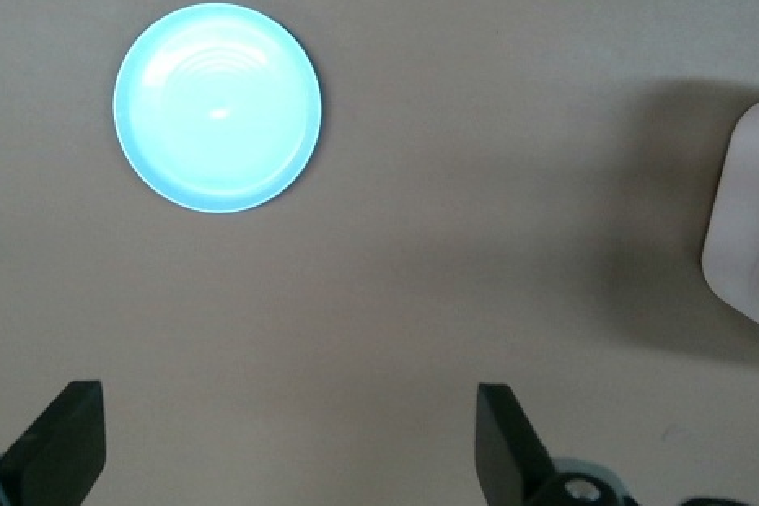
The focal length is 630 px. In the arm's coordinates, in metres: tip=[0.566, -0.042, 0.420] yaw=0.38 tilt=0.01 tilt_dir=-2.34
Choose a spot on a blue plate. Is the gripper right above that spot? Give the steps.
Blue plate: at (217, 91)
Spot straight below the gripper: (325, 204)
Gap right in the image ≈ -0.095 m
Gap up in the image ≈ 0.106 m
Image right, in the arm's axes = (cos(yaw), sin(yaw)) = (cos(0.38), sin(0.38)) = (0.929, 0.371)
Image up, in the arm's axes = (-sin(yaw), cos(yaw)) = (-0.371, 0.929)
Move = gap right × image right + gap up × image up = -0.095 × (0.929, 0.371) + 0.106 × (-0.371, 0.929) = (-0.128, 0.063) m
New position = tip + move = (0.566, -0.042) + (-0.128, 0.063) = (0.438, 0.021) m
Length of the move = √((-0.128)² + 0.063²) = 0.143 m
Lined up (within 0.02 m)? 0.143 ≥ 0.02, so no
